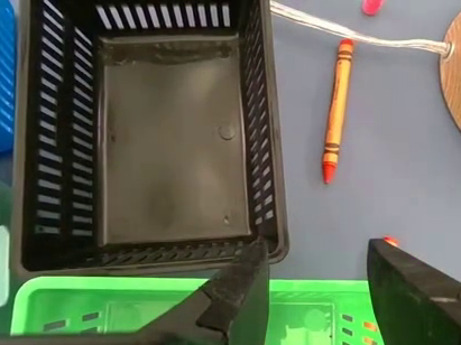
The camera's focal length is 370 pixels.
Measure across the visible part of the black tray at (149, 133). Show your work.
True size ≈ 11.4 cm
Edges: (18, 138), (278, 138)
Apparent size = 278 - 18 = 260 px
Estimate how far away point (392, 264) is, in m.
0.09
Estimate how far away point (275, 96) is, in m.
0.17
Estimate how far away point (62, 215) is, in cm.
17.6
